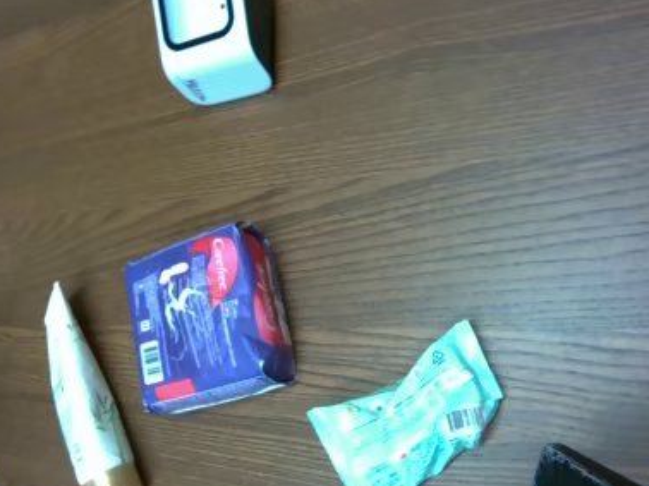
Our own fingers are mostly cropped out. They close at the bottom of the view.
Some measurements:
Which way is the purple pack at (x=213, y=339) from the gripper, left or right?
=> left
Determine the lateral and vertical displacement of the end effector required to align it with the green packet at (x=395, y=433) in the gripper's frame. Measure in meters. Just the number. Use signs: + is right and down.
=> [+0.090, +0.185]
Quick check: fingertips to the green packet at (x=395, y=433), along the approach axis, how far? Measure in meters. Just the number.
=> 0.223
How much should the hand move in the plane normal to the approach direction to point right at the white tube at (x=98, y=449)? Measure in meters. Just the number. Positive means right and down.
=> [-0.140, +0.268]
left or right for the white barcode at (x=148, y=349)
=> left
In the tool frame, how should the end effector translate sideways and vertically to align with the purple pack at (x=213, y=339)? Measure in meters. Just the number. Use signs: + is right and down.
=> [-0.036, +0.150]
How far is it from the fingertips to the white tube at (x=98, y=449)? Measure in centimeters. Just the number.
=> 42.4
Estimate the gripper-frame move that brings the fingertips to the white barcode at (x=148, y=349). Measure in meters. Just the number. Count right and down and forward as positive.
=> [-0.092, +0.176, +0.311]
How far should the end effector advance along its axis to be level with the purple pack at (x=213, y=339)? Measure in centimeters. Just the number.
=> 28.6
